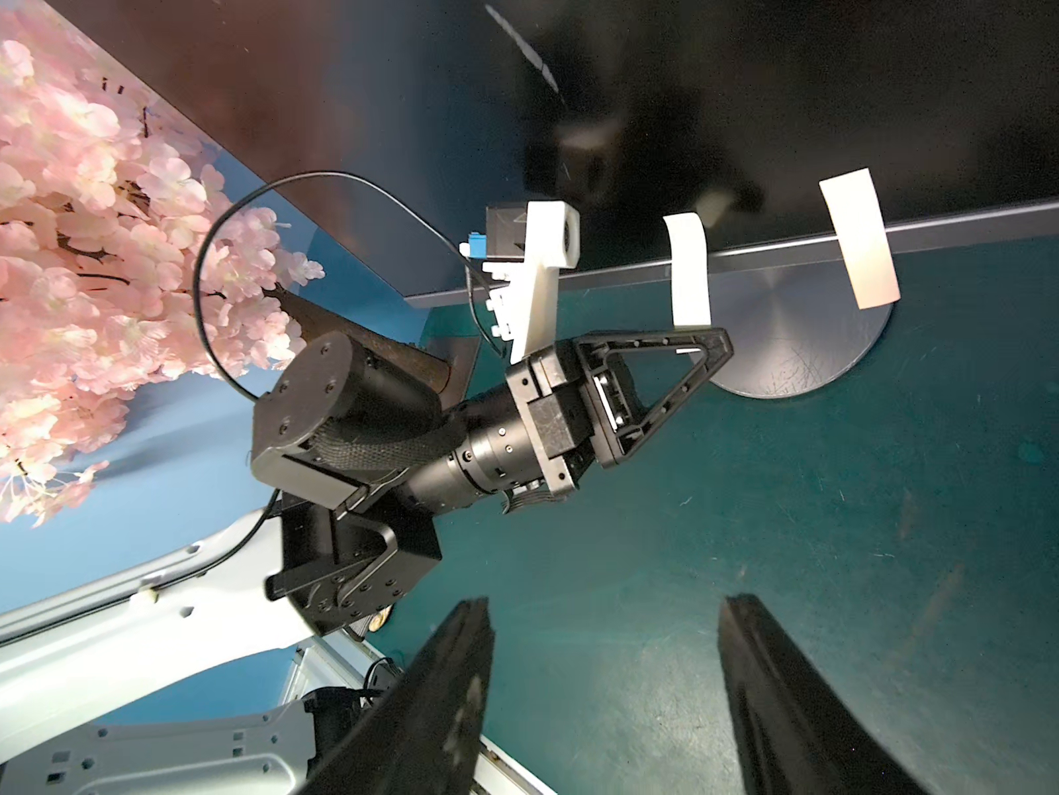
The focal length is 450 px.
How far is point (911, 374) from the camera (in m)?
0.360
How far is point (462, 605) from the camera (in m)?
0.093
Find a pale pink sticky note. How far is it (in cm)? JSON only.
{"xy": [849, 191], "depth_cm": 19.9}
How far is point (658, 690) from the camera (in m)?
0.391
